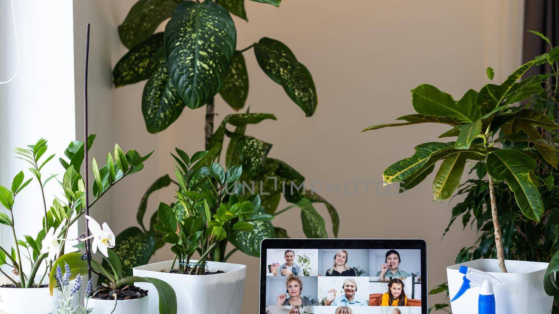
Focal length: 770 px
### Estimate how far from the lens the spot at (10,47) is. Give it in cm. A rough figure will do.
Roughly 186 centimetres from the viewpoint.

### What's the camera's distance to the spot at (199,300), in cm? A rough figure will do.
The depth is 158 centimetres.

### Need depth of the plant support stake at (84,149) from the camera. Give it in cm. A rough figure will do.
Somewhere near 162 centimetres.

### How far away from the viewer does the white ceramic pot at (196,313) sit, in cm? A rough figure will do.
The depth is 158 centimetres.

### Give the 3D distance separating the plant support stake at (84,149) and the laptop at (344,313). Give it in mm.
About 651 millimetres apart.

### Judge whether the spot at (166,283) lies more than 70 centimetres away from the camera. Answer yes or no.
yes

